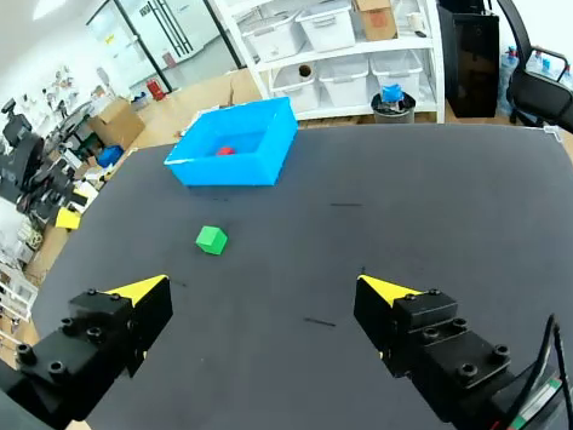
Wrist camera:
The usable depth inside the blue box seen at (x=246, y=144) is 0.069 m.
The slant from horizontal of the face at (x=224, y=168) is 88 deg.
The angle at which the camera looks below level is 49 deg.
